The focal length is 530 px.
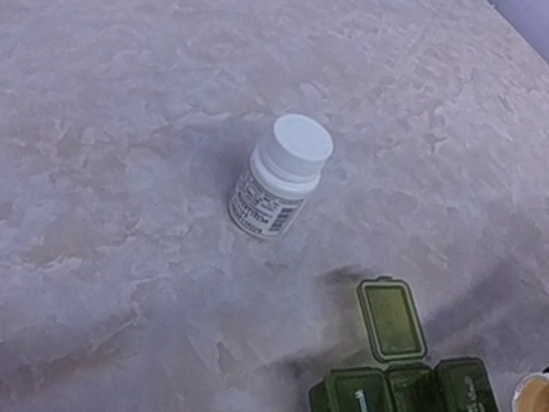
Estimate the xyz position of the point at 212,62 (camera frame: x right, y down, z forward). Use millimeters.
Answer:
(-41, -93, 335)

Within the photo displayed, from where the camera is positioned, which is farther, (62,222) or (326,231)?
(326,231)

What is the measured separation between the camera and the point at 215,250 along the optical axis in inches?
9.88

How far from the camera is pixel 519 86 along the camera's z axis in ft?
1.64

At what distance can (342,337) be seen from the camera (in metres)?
0.25

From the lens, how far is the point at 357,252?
28.3 cm

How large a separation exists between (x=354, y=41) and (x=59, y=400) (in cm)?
34.9

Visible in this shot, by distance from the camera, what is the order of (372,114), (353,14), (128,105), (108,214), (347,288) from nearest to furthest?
(108,214) < (347,288) < (128,105) < (372,114) < (353,14)

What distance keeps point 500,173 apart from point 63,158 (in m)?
0.31

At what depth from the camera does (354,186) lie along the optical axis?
312 millimetres

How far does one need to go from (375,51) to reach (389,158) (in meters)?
0.12

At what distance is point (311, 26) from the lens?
0.41 meters

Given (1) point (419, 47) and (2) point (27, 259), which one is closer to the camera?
(2) point (27, 259)

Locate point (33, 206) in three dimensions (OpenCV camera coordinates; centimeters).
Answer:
(-11.1, -0.1, 22.9)

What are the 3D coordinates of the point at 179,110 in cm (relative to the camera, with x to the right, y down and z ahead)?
(-5.5, -5.5, 29.9)

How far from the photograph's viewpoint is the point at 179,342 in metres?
0.22

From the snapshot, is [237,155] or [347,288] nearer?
[347,288]

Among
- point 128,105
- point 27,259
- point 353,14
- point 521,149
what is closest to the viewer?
point 27,259

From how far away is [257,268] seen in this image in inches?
9.97

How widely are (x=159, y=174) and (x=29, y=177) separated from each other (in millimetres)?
66

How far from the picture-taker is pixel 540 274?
1.080 ft

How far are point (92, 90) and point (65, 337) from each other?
0.14 metres

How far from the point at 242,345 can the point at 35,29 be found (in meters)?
0.23
